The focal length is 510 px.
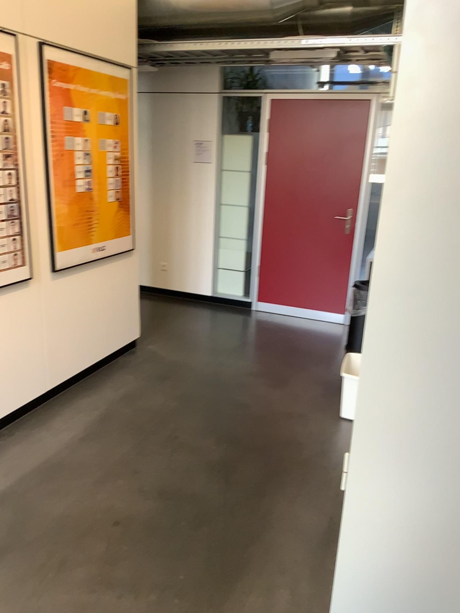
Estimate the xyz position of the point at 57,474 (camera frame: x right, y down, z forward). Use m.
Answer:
(-0.87, 0.88, 2.57)

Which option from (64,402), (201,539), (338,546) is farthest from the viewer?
(64,402)

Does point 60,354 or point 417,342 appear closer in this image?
point 417,342

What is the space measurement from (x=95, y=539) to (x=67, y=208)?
194 cm

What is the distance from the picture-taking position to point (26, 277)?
117 inches

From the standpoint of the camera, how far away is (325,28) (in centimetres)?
403

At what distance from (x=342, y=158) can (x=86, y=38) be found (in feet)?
8.38

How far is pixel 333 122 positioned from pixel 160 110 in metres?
1.65

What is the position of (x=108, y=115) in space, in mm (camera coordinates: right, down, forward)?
(-818, -1248, 3438)

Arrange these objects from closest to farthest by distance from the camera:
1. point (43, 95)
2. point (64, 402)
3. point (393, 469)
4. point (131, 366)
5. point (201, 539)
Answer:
point (393, 469)
point (201, 539)
point (43, 95)
point (64, 402)
point (131, 366)

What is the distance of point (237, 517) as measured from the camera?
2.34 metres

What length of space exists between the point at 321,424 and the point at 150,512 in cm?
129

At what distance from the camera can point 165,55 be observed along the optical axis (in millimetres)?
4457

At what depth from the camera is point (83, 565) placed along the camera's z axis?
2014mm

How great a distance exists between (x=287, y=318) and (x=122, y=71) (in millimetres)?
2628

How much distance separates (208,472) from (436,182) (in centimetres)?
215

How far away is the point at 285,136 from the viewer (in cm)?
489

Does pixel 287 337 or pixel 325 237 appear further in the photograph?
pixel 325 237

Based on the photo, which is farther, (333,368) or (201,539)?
(333,368)

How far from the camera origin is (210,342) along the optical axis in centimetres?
439

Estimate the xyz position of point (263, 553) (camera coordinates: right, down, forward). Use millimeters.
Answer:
(144, 1057, 2123)

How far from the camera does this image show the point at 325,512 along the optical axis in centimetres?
241

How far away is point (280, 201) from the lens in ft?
16.4
